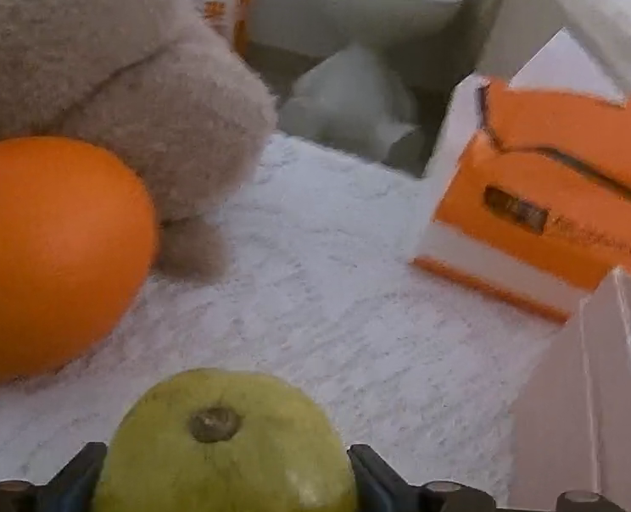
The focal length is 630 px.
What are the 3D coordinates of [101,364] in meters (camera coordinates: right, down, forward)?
(-0.070, 0.035, 0.196)

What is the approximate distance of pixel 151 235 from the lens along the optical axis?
19.2 cm

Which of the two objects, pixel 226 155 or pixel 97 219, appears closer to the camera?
pixel 97 219

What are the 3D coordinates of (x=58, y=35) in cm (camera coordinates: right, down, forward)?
(-7.6, -7.0, 17.5)

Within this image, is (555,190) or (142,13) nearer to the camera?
(142,13)

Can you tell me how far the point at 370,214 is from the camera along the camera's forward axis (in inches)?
11.38

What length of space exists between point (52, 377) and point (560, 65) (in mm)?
222

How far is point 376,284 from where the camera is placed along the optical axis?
0.255 metres

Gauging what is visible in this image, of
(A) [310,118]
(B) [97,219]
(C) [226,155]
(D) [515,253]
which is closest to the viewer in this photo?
(B) [97,219]

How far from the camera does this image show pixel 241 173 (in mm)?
212

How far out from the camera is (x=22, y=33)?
0.566 ft

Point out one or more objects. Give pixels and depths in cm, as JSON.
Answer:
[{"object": "round yellow-green guava", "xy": [223, 499], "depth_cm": 9.6}]

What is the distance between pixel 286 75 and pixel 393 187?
134.7 centimetres

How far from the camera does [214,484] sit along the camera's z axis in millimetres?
97

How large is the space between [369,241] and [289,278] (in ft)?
0.150

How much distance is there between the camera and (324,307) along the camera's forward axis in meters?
0.240

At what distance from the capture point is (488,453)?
0.201 meters

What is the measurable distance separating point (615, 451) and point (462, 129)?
0.146m
